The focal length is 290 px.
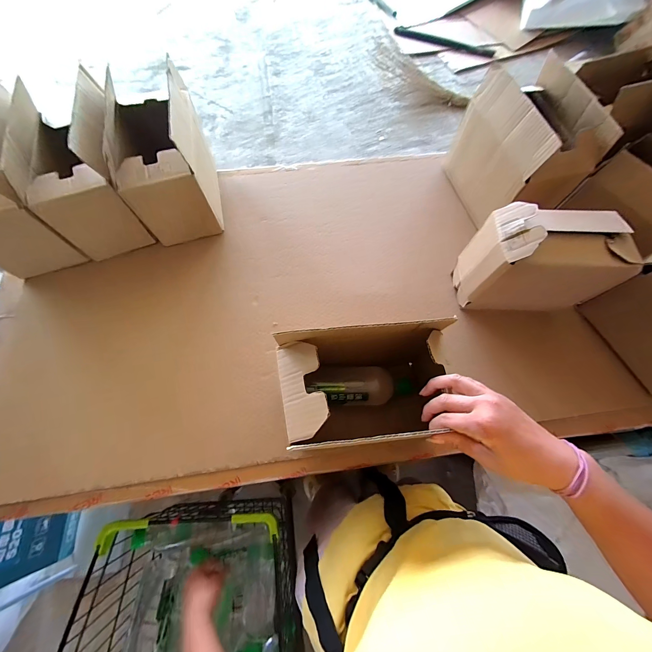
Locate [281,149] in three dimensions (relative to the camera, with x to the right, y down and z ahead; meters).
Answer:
(-0.278, -1.098, 1.792)

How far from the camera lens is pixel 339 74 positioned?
203.7 cm

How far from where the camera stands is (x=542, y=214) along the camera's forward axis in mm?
487

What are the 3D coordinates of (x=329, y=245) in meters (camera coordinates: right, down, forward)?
(0.007, -0.177, 0.637)

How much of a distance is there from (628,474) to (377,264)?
807 millimetres

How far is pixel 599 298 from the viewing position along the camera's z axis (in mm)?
547

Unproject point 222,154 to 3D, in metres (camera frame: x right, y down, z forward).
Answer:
(-0.635, -1.052, 1.764)

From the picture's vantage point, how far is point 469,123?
59.3 cm

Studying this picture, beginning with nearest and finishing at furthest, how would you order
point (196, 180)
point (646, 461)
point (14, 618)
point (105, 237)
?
point (196, 180) → point (105, 237) → point (646, 461) → point (14, 618)

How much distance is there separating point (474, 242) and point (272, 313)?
40.0cm

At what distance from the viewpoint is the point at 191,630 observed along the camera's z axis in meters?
0.390

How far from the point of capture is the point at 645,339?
50.6 cm

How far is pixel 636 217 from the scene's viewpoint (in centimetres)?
54.4

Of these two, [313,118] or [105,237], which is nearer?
[105,237]

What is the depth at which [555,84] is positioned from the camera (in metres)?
0.537

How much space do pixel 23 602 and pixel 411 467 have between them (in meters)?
1.397

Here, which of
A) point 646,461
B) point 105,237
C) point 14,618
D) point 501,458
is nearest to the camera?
point 501,458

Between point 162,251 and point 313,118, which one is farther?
point 313,118

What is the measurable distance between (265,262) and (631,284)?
67.1cm

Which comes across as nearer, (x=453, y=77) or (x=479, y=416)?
(x=479, y=416)

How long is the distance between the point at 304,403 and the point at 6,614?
56.35 inches

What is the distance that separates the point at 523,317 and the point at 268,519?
610 mm

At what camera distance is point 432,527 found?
34.5cm
